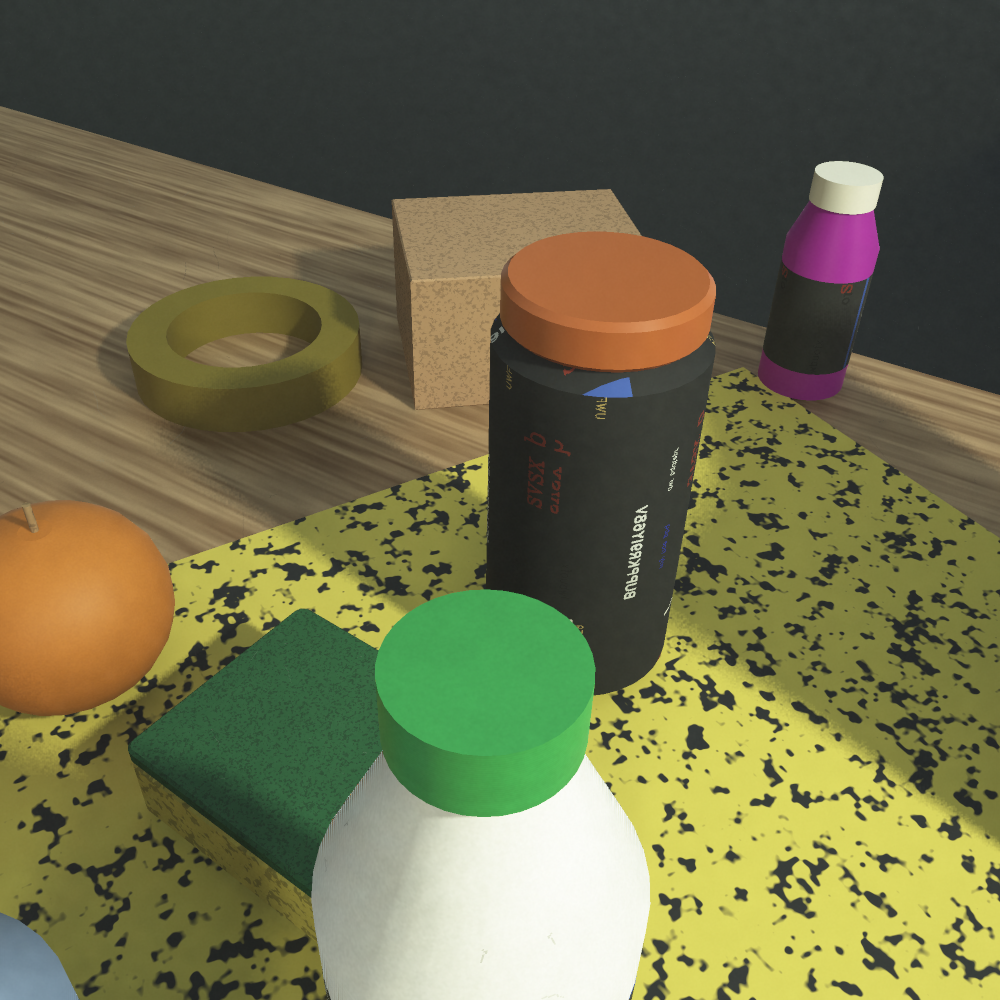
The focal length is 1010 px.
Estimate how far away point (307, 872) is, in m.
0.265
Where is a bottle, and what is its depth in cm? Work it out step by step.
Position in the image: (822, 284)
Opposite edges: (793, 398), (852, 162)
Size in pixels = √((852 − 793)² + (398 − 162)²) = 243 px
Physical size ≈ 11.3 cm
Depth = focal length × physical size / size in pixels = 1010 × 11.3 / 243 = 47.0 cm
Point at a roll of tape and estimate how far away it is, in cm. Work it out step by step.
Position in the image: (250, 387)
Opposite edges: (131, 365), (360, 342)
Size in pixels = √((360 − 131)² + (365 − 342)²) = 230 px
Physical size ≈ 10.8 cm
Depth = focal length × physical size / size in pixels = 1010 × 10.8 / 230 = 47.4 cm
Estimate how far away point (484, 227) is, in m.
0.497
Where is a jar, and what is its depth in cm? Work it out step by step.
Position in the image: (597, 434)
Opposite edges: (488, 443), (692, 479)
Size in pixels = √((692 − 488)² + (479 − 443)²) = 207 px
Physical size ≈ 6.2 cm
Depth = focal length × physical size / size in pixels = 1010 × 6.2 / 207 = 30.3 cm
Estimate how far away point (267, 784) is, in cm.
28.6
